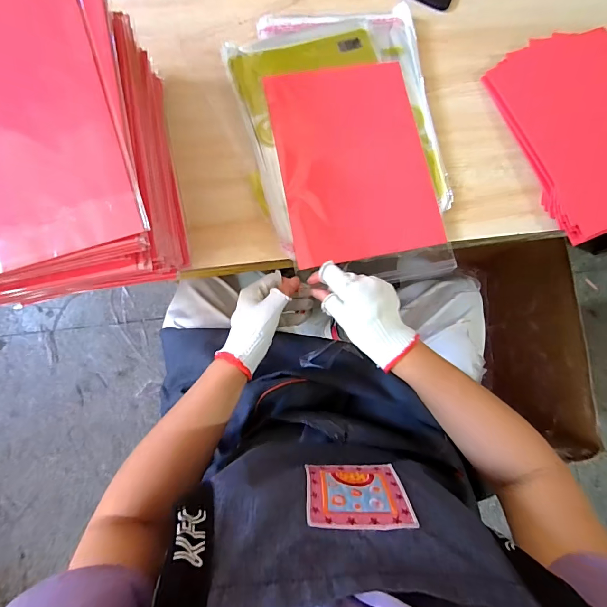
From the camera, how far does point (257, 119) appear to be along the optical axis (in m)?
0.495

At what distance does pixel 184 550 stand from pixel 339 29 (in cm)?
65.2

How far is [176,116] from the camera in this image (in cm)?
50.2

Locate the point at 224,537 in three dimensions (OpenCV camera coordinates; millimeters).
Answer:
(-50, 152, 247)

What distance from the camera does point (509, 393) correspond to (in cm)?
105.4

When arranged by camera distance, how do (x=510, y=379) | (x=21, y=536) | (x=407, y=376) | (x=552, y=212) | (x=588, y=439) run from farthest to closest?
(x=21, y=536), (x=510, y=379), (x=588, y=439), (x=552, y=212), (x=407, y=376)

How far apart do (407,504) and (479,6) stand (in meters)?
0.734

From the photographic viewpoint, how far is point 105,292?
4.165 ft

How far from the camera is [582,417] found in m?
0.815

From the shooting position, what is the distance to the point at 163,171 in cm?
46.3

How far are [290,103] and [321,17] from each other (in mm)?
162

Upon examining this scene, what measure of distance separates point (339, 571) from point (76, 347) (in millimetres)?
1301

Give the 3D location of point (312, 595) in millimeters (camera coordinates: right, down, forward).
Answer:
(6, 161, 208)

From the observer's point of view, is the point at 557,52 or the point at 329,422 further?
the point at 557,52

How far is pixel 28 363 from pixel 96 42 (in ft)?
4.018

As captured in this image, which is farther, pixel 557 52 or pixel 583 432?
pixel 583 432

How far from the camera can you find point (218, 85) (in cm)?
50.1

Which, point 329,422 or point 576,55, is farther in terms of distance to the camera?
point 576,55

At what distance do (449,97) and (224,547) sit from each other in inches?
23.92

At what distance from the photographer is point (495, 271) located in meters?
1.097

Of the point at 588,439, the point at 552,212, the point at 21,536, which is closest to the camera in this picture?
the point at 552,212

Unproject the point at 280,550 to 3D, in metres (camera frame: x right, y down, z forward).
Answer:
(-0.013, 0.156, 0.238)

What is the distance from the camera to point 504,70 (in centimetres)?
50.8
